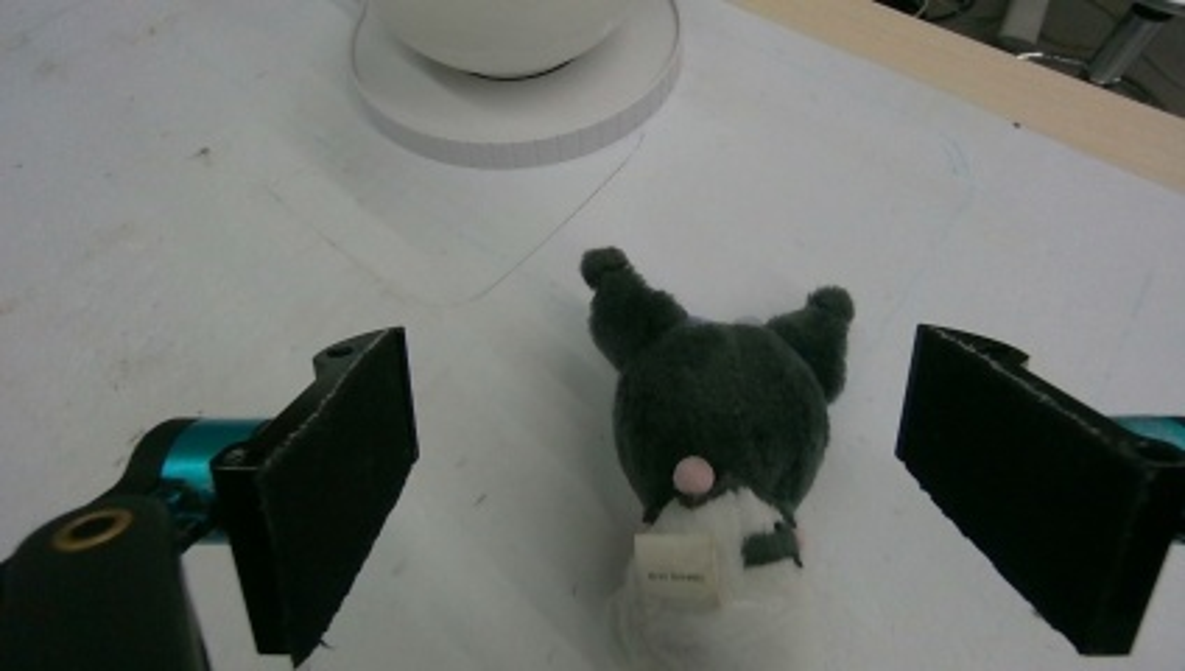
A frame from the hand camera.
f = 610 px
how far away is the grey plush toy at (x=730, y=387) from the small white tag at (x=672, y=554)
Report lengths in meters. about 0.047 meters
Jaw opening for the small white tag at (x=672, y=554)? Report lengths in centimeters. about 1.7 centimeters
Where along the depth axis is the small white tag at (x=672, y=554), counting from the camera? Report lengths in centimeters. about 13.2 centimeters
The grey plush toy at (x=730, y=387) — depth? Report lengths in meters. about 0.159 meters
